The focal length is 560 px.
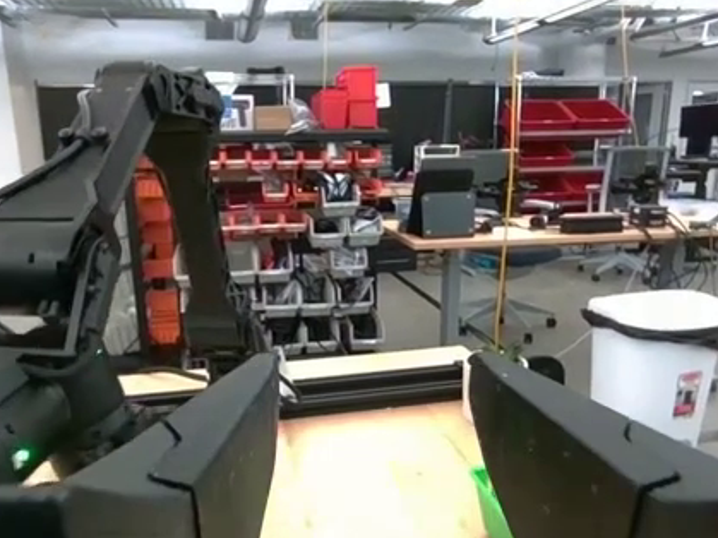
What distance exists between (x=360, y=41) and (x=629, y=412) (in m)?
4.157

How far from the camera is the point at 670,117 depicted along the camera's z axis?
538.4 cm

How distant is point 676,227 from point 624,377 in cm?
103.1

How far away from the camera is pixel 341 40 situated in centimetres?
504.6

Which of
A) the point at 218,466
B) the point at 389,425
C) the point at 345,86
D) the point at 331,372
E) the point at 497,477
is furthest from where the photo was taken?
the point at 345,86

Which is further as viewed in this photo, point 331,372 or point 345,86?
point 345,86

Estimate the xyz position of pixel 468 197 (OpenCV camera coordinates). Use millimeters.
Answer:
(453, -297, 2358)

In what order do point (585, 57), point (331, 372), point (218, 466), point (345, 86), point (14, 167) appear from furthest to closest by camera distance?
1. point (585, 57)
2. point (14, 167)
3. point (345, 86)
4. point (331, 372)
5. point (218, 466)

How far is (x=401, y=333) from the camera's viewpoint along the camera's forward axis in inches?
126.83

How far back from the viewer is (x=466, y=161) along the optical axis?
7.734 ft

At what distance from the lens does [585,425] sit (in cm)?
7.5

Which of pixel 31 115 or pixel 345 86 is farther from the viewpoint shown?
pixel 31 115

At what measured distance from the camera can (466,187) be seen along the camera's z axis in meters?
2.373

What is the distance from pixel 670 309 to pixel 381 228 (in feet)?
3.546

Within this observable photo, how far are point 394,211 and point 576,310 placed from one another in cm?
163.4

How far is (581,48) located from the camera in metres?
5.329

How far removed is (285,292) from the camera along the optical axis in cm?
229.3

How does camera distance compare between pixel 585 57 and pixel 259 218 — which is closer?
pixel 259 218

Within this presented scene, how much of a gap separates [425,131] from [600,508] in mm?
5080

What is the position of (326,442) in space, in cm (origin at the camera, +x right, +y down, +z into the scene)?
(-3.8, 19.8, 62.5)

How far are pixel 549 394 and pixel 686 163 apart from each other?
6105 mm

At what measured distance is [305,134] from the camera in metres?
2.184

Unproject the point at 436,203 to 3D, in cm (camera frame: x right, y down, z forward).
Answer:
(31.3, -27.2, 232.1)
